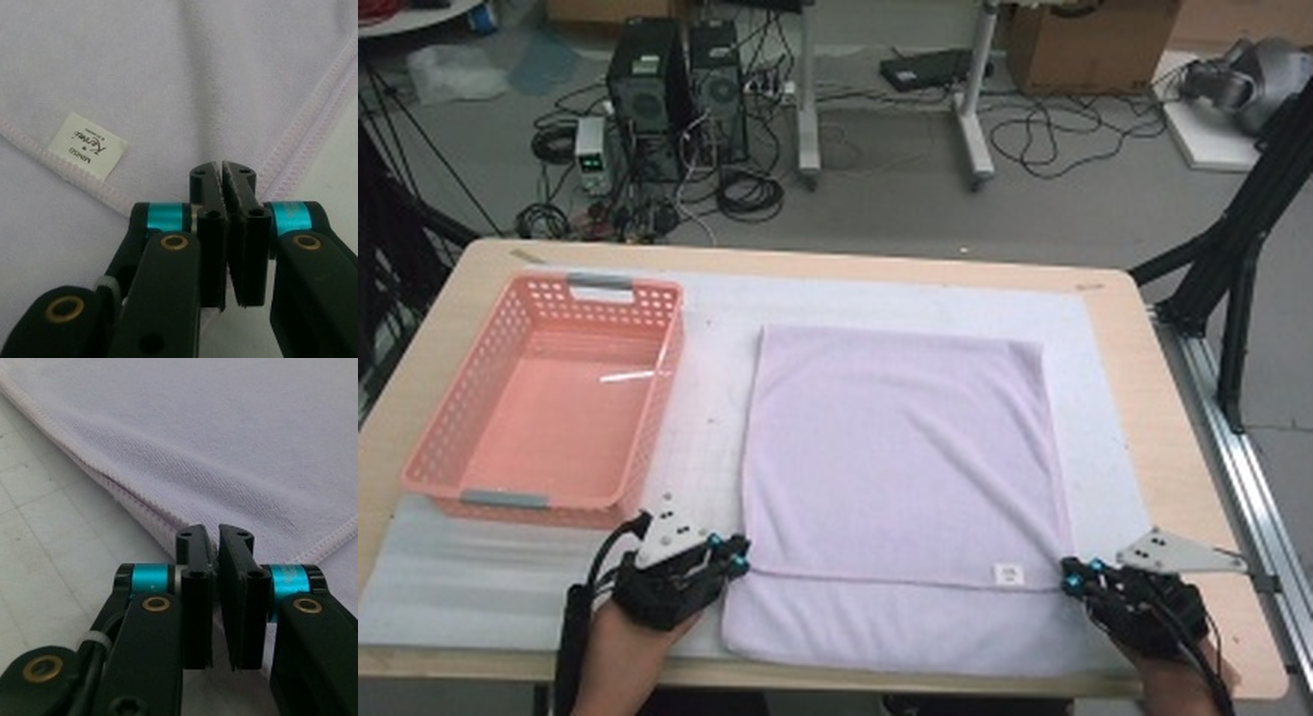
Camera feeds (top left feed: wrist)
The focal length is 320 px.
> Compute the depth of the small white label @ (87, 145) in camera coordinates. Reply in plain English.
The depth of the small white label @ (87, 145) is 5.4 inches.
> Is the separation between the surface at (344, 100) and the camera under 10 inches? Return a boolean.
true
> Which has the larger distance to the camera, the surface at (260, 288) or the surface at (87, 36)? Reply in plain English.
Seen from the camera, of the surface at (260, 288) and the surface at (87, 36) the further one is the surface at (87, 36).
